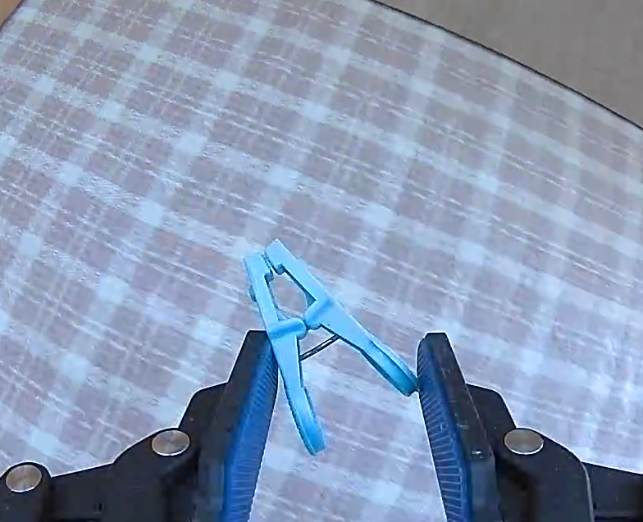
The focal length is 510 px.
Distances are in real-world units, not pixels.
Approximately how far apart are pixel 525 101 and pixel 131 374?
34.0cm

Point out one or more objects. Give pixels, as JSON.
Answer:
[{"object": "light blue clothes peg", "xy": [291, 354]}]

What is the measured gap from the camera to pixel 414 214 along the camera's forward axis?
12.73 inches

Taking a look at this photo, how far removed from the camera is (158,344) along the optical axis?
285 mm

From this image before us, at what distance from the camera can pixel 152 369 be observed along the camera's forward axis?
0.281 metres

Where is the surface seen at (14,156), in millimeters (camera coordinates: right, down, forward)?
(-217, -68, 304)

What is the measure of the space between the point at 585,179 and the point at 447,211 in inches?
4.86

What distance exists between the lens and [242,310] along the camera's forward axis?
29.4cm

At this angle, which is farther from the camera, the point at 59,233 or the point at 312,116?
the point at 312,116

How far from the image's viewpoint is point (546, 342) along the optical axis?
12.19 inches

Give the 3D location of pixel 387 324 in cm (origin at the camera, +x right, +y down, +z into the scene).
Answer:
(3.9, 3.9, 30.2)

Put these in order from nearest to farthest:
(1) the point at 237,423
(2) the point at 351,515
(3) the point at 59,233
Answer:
(1) the point at 237,423, (2) the point at 351,515, (3) the point at 59,233

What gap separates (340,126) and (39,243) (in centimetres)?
21.6

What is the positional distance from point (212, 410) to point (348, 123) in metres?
0.275

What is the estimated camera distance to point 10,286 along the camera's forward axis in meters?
0.282

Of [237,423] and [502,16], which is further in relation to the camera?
[502,16]

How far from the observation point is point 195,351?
286mm

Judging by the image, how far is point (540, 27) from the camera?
0.340 m
